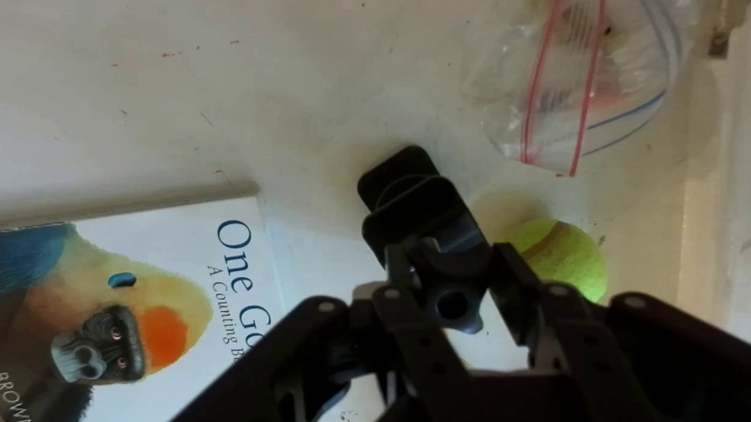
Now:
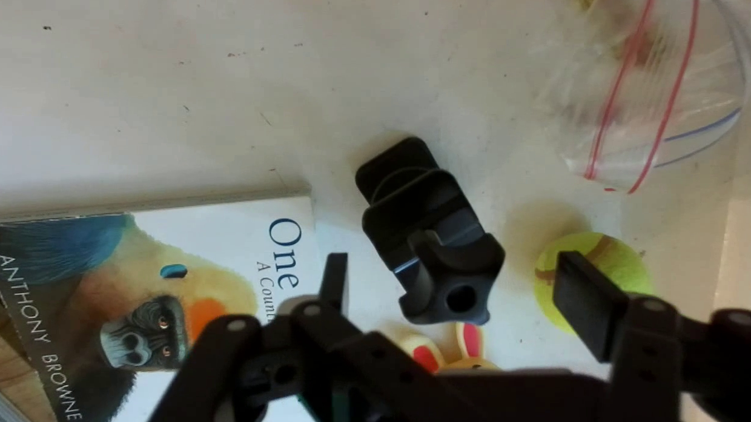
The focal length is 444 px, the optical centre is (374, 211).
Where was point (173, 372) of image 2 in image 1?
[131, 383]
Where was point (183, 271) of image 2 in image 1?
[131, 279]
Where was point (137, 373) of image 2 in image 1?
[93, 387]
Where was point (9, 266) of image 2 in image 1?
out of view
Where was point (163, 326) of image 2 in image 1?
[116, 336]
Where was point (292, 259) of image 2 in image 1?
[243, 261]
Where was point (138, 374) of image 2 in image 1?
[94, 388]
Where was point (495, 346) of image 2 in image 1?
[462, 339]
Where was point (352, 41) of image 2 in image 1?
[289, 36]
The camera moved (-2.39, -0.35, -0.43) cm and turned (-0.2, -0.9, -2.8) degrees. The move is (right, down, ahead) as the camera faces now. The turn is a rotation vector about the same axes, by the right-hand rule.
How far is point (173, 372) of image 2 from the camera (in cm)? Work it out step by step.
Match in image 1: (131, 383)
Lens distortion: small
Without the rotation = (131, 383) rotated by (0.2, 0.9, 2.8) degrees = (132, 368)
Shift in x = 132 - 173 = -41 px
Pixels from centre = 132 - 374 = -242 px
Depth = (focal length * move right - pixels from centre * move ahead) / shift = (444 * (-2.39) - (-242) * (-0.43)) / (-41) = (-1061.16 - 104.06) / (-41) = -1165.22 / (-41) = 28.4 cm
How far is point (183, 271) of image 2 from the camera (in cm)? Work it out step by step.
Match in image 1: (131, 279)
Lens distortion: small
Without the rotation = (131, 279) rotated by (0.2, 0.9, 2.8) degrees = (137, 265)
Shift in x = 137 - 183 = -46 px
Pixels from centre = 137 - 374 = -237 px
Depth = (focal length * move right - pixels from centre * move ahead) / shift = (444 * (-2.39) - (-237) * (-0.43)) / (-46) = (-1061.16 - 101.91) / (-46) = -1163.07 / (-46) = 25.3 cm
